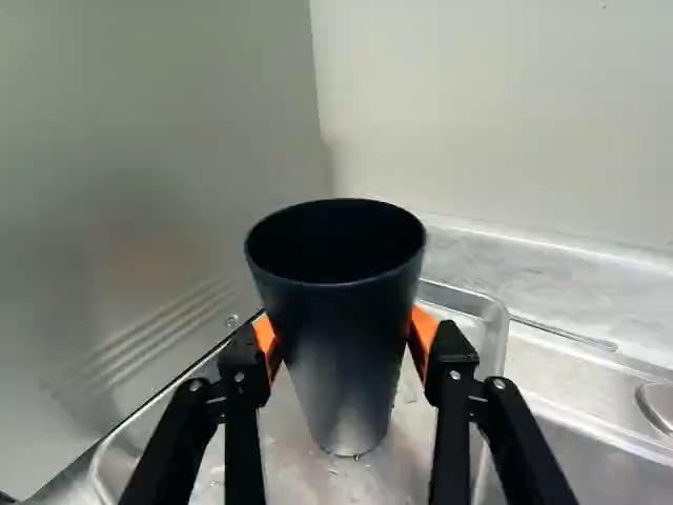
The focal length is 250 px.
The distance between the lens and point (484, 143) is 0.273 m.
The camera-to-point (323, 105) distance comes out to 0.348 m.
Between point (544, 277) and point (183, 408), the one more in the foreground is point (183, 408).
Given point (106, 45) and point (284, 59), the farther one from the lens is point (284, 59).
